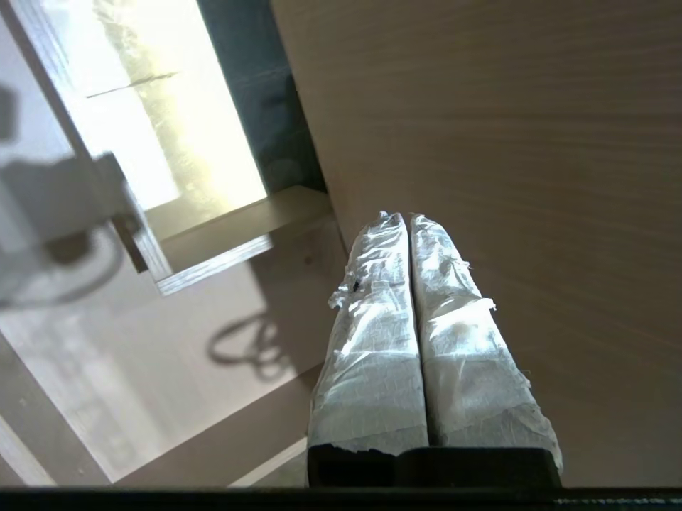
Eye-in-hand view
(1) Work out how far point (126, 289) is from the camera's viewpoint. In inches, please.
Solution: 22.4 inches
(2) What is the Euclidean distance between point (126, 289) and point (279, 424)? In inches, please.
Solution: 10.4 inches
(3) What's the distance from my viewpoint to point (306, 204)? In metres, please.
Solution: 0.564 metres
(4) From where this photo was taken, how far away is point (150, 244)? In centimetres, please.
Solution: 44.7 centimetres
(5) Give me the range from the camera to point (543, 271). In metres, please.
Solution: 0.247 metres
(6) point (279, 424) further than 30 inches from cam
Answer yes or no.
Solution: no
